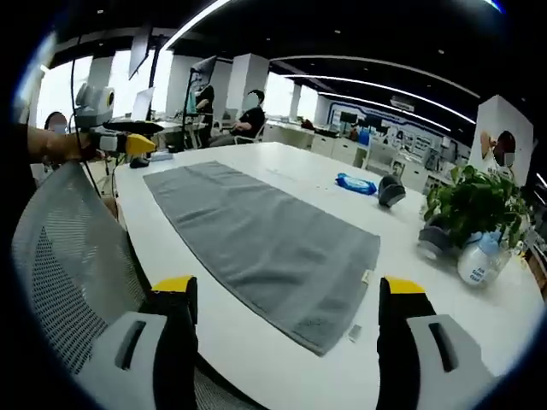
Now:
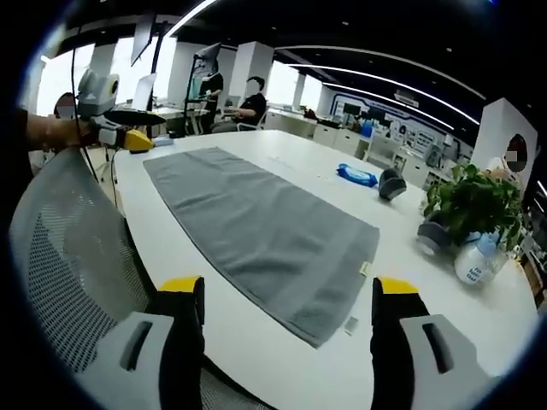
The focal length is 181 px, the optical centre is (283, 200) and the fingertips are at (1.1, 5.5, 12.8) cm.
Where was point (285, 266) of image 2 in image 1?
[288, 277]
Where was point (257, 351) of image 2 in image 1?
[260, 360]
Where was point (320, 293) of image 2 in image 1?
[322, 302]
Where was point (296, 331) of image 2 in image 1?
[299, 340]
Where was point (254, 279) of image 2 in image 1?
[256, 291]
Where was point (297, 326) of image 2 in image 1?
[300, 335]
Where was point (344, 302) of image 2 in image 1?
[346, 311]
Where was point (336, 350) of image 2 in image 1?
[340, 357]
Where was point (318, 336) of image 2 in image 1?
[322, 345]
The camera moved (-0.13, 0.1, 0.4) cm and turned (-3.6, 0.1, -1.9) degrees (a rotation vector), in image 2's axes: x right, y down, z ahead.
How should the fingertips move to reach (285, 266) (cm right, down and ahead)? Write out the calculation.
In image 1: (288, 277)
Lens distortion: small
Without the rotation = (288, 277) rotated by (3.6, -0.1, 1.9) degrees = (285, 264)
Disparity in y = 264 - 266 = -2 px, too small to triangulate
Depth by eye: about 27.6 cm
Right of the camera: about 0.5 cm
Down from the camera: about 10.7 cm
From the fingertips = (right, down, depth) - fingertips = (0.5, 10.7, 27.6) - (1.1, 5.5, 12.8) = (-0.6, 5.2, 14.8) cm
If I closed now, would that point be between the fingertips? no
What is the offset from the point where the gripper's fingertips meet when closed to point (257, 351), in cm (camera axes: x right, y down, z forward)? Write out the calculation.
In image 1: (260, 360)
Lens distortion: too large to triangulate
Depth by eye: about 15.3 cm
Right of the camera: about -2.9 cm
Down from the camera: about 17.5 cm
From the fingertips = (right, down, depth) - fingertips = (-2.9, 17.5, 15.3) - (1.1, 5.5, 12.8) = (-4.0, 12.0, 2.5) cm
If I closed now, would that point be between the fingertips? no
